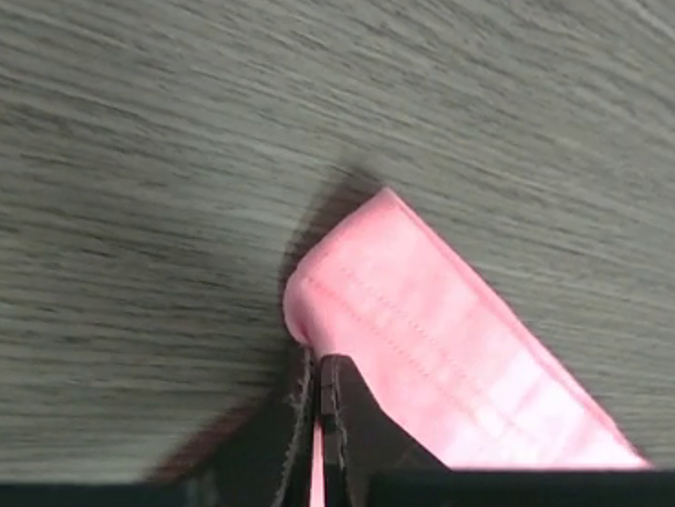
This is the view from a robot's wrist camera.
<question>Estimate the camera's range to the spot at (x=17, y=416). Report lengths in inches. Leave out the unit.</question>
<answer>4.9</answer>
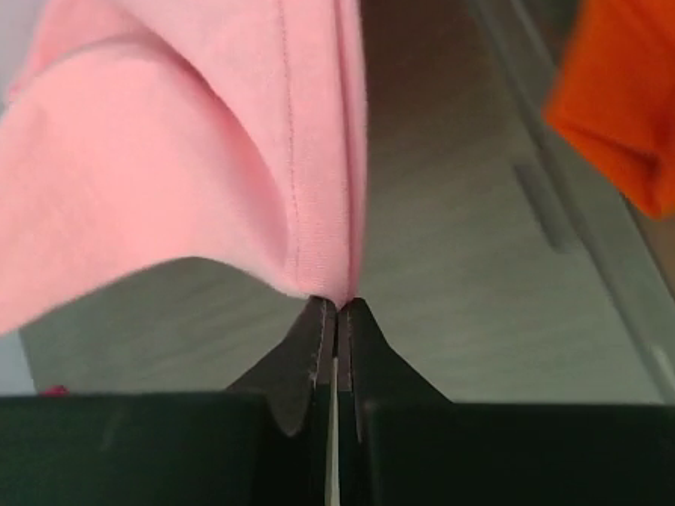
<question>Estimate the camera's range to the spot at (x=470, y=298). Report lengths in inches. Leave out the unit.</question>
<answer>12.8</answer>
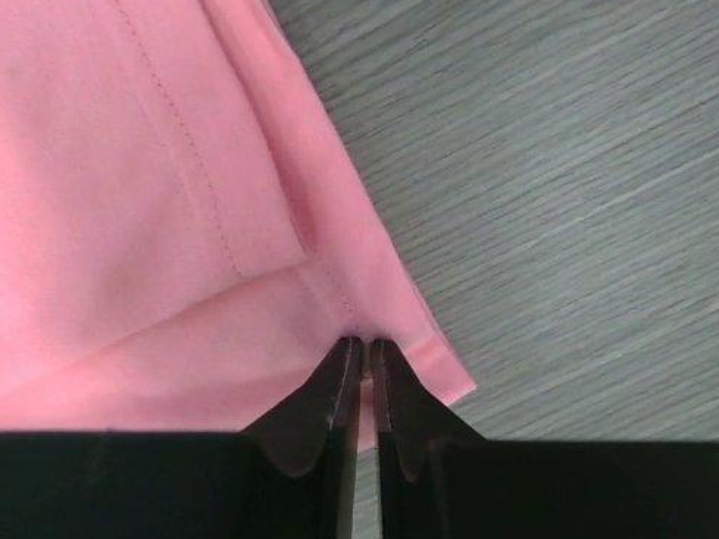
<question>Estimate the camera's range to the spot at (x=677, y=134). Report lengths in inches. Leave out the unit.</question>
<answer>5.6</answer>
